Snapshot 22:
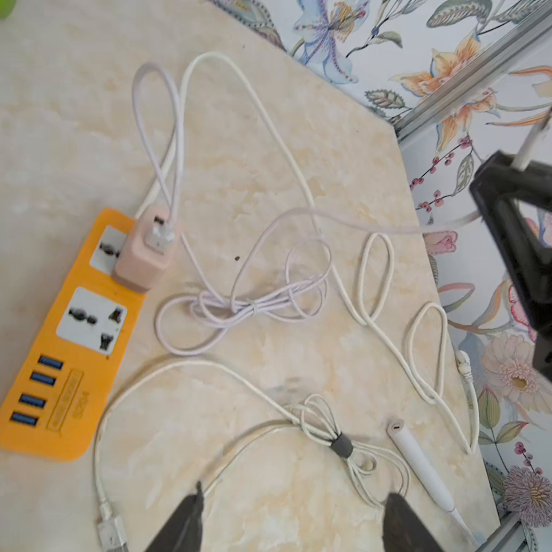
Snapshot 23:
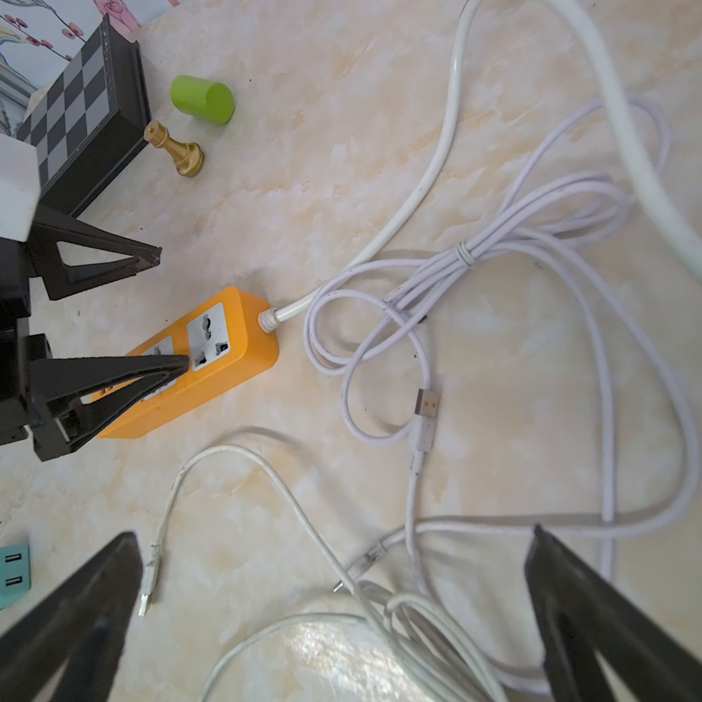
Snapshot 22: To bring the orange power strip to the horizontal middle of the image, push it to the right.
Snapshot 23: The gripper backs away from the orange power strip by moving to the right.
